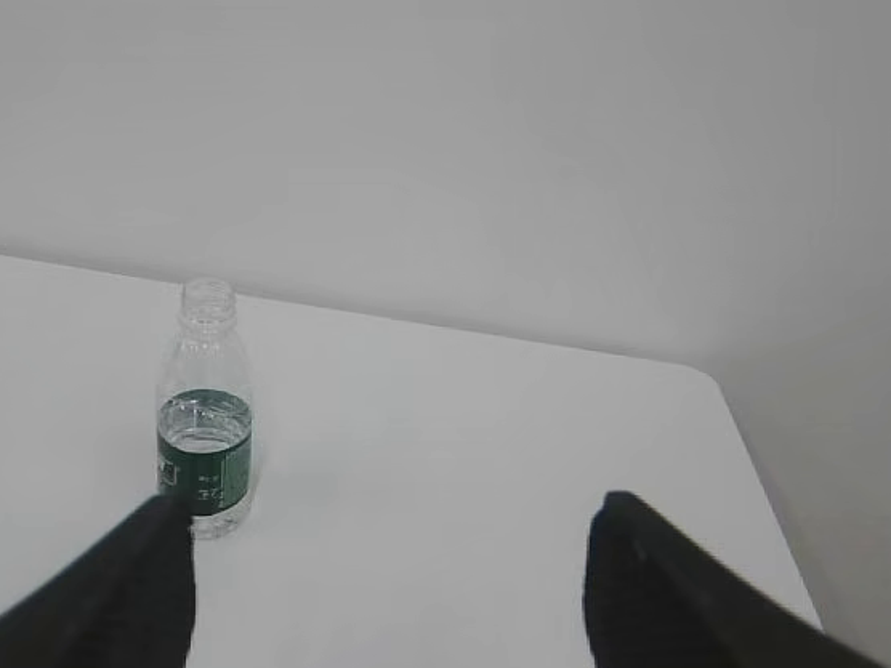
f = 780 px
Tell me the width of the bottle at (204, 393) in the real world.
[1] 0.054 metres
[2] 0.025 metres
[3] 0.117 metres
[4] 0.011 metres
1
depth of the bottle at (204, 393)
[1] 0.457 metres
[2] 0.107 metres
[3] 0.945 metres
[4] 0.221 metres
1
